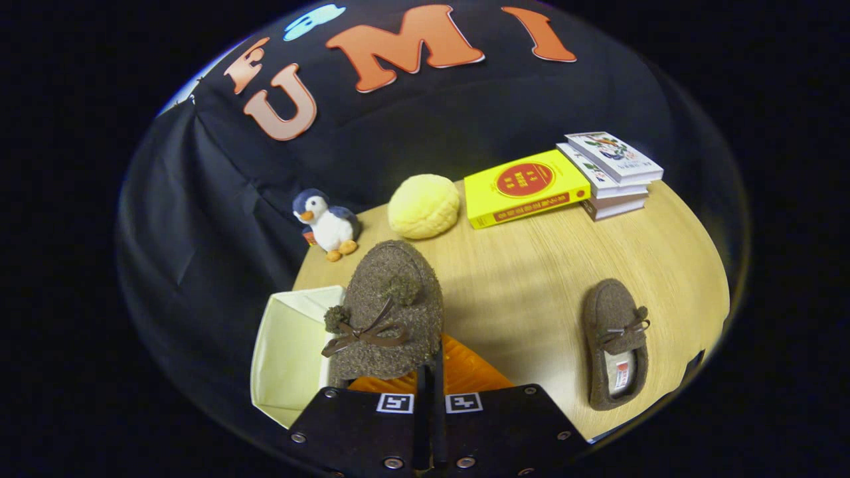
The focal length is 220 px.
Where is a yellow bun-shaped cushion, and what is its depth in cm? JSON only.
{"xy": [424, 206], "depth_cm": 43.4}
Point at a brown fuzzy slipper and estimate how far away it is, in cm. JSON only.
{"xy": [388, 312], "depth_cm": 11.8}
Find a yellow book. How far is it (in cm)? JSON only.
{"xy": [524, 187], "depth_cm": 42.1}
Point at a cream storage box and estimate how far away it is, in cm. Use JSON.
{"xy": [287, 352], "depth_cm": 28.1}
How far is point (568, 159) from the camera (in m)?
0.432
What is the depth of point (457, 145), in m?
0.580
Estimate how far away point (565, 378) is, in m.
0.210
